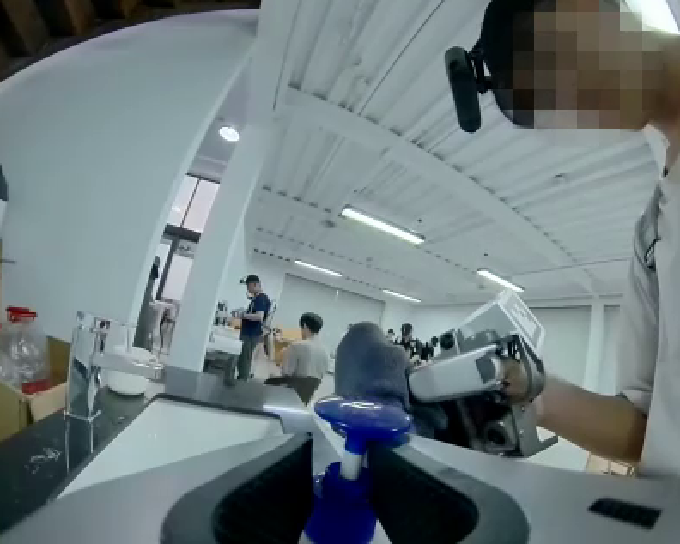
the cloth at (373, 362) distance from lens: 0.15 m
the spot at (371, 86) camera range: 1.83 m
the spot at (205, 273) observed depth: 1.77 m
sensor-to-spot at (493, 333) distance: 0.21 m
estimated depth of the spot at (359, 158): 2.72 m
